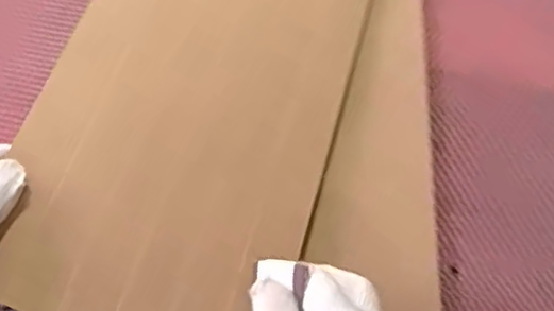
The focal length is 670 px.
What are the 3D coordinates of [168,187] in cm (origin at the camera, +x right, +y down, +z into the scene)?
(-7.2, 2.0, 44.0)

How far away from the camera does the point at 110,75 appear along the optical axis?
44.7 cm

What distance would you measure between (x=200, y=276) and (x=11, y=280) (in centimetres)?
11.6

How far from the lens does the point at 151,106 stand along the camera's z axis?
1.472 feet

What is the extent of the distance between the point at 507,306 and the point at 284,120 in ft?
0.665

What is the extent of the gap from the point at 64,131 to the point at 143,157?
5.4 centimetres

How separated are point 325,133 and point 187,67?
0.378 feet

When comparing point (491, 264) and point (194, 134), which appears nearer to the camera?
point (194, 134)

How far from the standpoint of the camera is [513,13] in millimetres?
664

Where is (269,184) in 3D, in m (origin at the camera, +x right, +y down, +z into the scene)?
(-0.007, 0.019, 0.470)

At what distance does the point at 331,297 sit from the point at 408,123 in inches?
7.12

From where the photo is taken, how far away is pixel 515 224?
20.89 inches

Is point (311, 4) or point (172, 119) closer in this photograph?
point (172, 119)

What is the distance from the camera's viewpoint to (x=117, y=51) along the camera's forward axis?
0.455 metres

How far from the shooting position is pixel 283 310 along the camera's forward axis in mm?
400

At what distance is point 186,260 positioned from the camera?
0.436 meters

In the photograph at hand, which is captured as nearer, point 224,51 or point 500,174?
point 224,51

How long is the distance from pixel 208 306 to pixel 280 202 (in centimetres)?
8.6

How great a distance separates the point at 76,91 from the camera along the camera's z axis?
1.432 ft

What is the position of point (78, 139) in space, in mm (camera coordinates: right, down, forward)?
(-130, -10, 429)

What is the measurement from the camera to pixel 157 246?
0.430 metres
